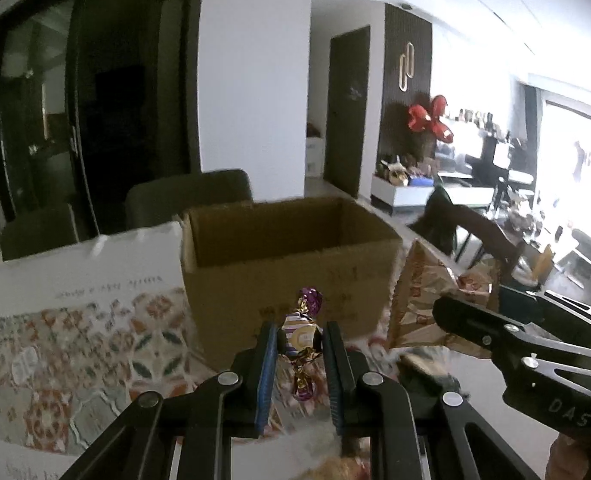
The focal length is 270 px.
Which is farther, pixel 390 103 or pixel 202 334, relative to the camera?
pixel 390 103

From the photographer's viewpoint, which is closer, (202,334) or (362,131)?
(202,334)

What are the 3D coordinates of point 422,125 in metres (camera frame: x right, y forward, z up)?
(1.298, 2.340, 1.208)

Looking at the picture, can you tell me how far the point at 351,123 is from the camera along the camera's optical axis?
2899 mm

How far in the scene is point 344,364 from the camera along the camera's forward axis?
0.088 meters

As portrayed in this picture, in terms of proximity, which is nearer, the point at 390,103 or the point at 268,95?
the point at 268,95

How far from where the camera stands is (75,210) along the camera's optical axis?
118.3 centimetres

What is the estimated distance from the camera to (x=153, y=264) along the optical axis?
18.95 inches

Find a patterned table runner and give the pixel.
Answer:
[66, 357]

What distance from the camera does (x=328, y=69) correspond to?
3.037m

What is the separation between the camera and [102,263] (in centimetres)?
47.8

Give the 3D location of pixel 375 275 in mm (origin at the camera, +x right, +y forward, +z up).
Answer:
(88, 280, -38)

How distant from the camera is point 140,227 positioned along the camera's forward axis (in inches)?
24.91

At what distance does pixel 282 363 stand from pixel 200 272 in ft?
0.536

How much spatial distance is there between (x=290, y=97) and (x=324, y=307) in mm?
1341

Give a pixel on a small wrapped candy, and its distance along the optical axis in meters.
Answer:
(301, 336), 0.118 meters

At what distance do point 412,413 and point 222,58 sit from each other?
1.467 m

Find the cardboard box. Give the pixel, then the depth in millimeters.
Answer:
[286,271], 239 millimeters

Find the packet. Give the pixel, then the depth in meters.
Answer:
(423,301), 0.129 meters

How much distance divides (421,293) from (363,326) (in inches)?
8.38

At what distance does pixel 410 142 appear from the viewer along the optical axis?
2544 mm
